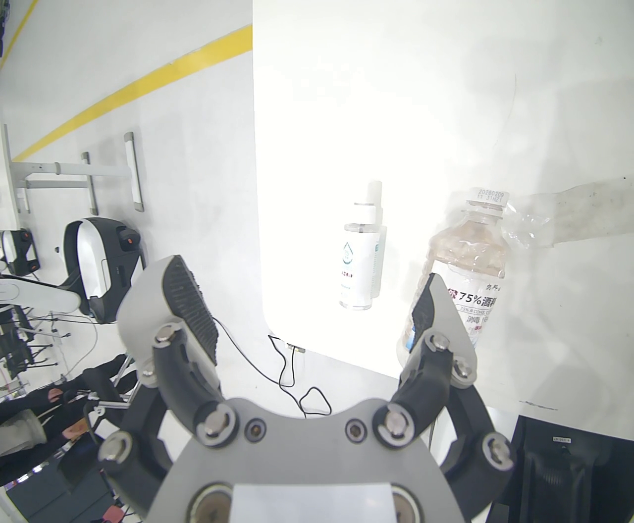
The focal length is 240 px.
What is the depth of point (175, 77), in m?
1.17
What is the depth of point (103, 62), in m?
1.42
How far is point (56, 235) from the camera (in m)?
2.37
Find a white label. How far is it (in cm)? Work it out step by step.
Pixel: (359, 245)
Opposite edges: (355, 306), (361, 232)
Size in the image = √((361 - 355)² + (306 - 232)²) = 74 px
True size ≈ 8.1 cm
Depth = focal length × true size / size in the image = 240 × 8.1 / 74 = 26.3 cm
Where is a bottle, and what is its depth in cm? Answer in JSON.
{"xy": [467, 253], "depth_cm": 18.9}
